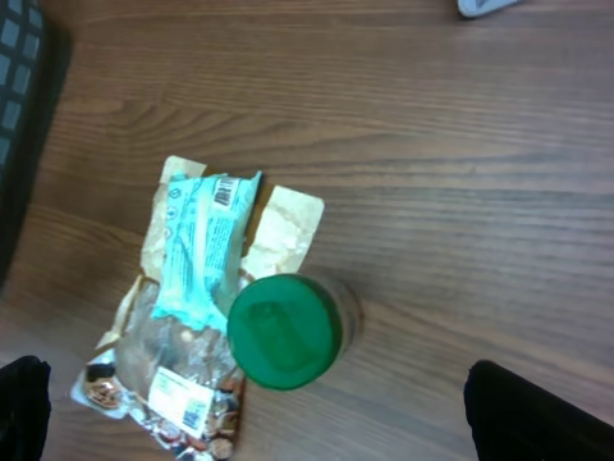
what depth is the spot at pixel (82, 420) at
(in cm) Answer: Approx. 37.9 centimetres
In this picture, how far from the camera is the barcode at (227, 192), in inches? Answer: Approx. 12.5 inches
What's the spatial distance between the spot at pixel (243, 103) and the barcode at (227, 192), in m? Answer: Approx. 0.090 metres
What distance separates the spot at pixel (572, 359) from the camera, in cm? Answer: Approx. 26.7 centimetres
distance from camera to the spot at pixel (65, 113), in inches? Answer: Approx. 16.7 inches
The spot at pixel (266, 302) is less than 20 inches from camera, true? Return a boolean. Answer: True
